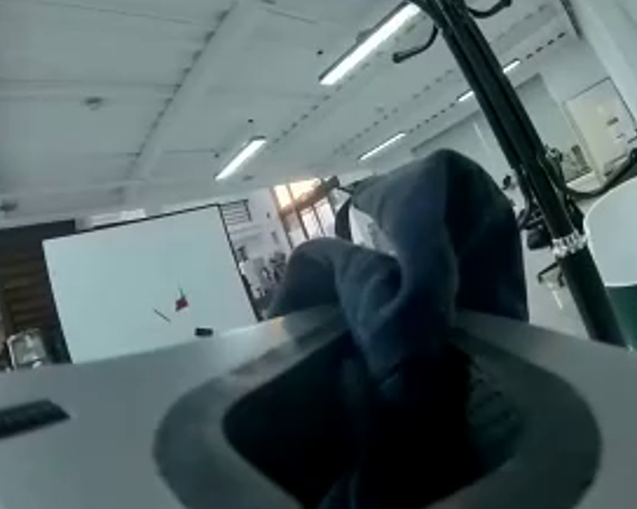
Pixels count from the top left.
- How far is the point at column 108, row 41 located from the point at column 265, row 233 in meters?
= 3.41
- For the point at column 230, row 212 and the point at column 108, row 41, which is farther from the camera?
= point at column 230, row 212
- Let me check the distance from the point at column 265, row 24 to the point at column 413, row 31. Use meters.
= 1.60
